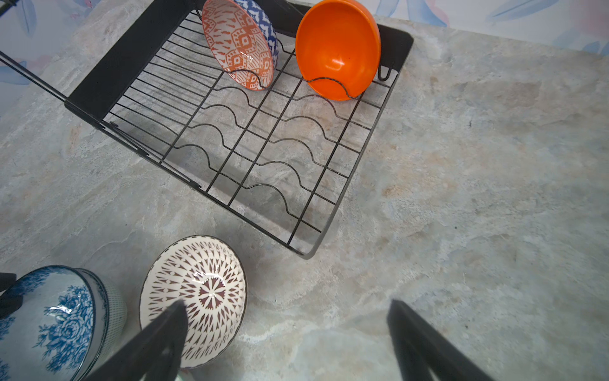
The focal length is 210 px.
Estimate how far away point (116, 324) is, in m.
0.226
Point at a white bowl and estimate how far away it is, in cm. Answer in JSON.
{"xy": [195, 273], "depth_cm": 25.8}
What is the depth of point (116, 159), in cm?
35.3
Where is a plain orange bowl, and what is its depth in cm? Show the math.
Pixel: (337, 35)
Edges: (295, 50), (380, 50)
Size in the image = 380 - 295 = 85 px
True size ≈ 11.1 cm
Depth = focal length * true size / size in the image = 210 * 11.1 / 85 = 27.4 cm
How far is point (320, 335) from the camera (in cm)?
23.8
